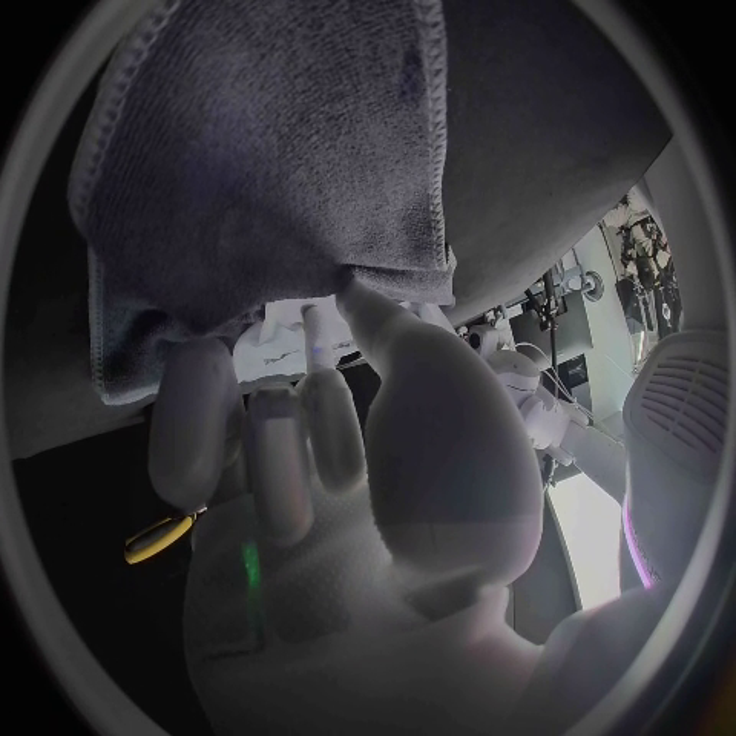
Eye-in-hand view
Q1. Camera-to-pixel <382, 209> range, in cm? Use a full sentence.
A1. Measured from the camera, pixel <382, 209> is 7.4 centimetres away.

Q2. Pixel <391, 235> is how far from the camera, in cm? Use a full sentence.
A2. Along the camera's viewing axis, pixel <391, 235> is 8.9 centimetres out.

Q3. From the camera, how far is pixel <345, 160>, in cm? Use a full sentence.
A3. The depth of pixel <345, 160> is 5.0 centimetres.

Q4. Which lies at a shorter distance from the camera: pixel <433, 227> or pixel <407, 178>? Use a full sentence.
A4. The nearer to the camera, of pixel <433, 227> and pixel <407, 178>, is pixel <407, 178>.

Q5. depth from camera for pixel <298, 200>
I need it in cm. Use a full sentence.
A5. Looking through the camera, pixel <298, 200> is about 5.8 centimetres away.

